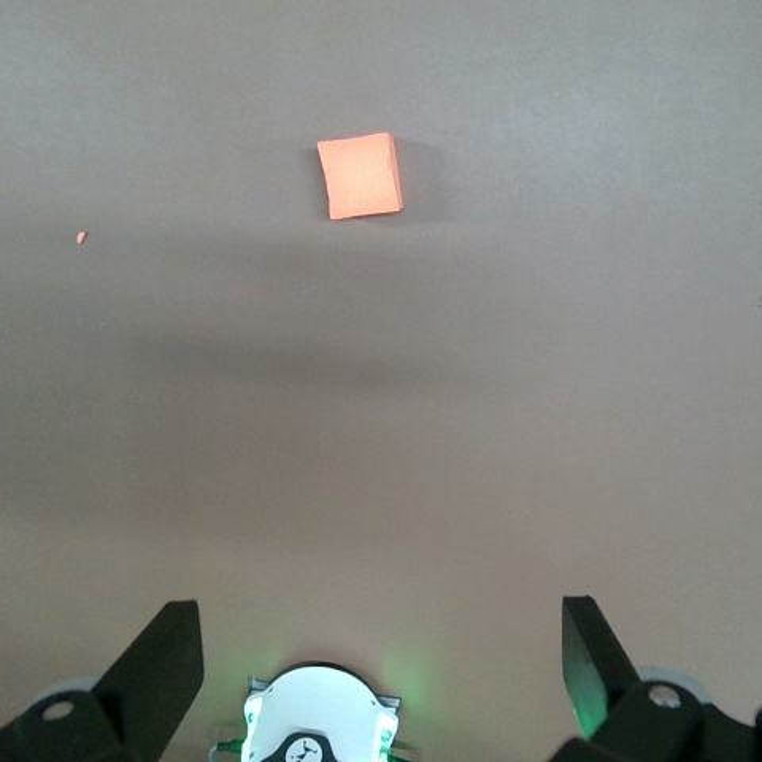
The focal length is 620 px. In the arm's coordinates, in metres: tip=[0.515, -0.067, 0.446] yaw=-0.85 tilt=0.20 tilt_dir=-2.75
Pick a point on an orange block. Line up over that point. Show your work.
Orange block: pixel (361, 165)
Spot straight below the gripper: (437, 304)
Gap right in the picture ≈ -0.063 m
Gap up in the picture ≈ 0.126 m
Picture right, in the arm's axes = (cos(yaw), sin(yaw)) = (cos(-0.85), sin(-0.85)) = (0.660, -0.751)
Picture up, in the arm's axes = (-sin(yaw), cos(yaw)) = (0.751, 0.660)
Move = gap right * picture right + gap up * picture up = -0.063 * (0.660, -0.751) + 0.126 * (0.751, 0.660) = (0.053, 0.130) m
New position = tip + move = (0.515, -0.067) + (0.053, 0.130) = (0.568, 0.063) m
Distance to move = sqrt(0.053^2 + 0.130^2) = 0.140 m
Lined up to begin with (within 0.02 m)? 0.140 >= 0.02, so no
